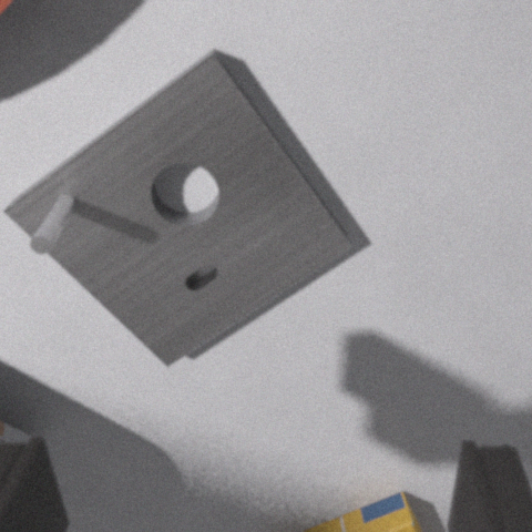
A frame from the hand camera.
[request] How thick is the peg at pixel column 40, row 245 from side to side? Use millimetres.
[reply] 5 millimeters
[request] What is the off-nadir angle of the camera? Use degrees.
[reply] 28 degrees
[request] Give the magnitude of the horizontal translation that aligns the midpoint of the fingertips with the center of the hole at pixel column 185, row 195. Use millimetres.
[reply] 27 millimeters
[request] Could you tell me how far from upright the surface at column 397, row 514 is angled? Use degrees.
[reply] 0 degrees
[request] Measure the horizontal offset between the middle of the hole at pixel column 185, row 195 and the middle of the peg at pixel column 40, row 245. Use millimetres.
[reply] 31 millimeters
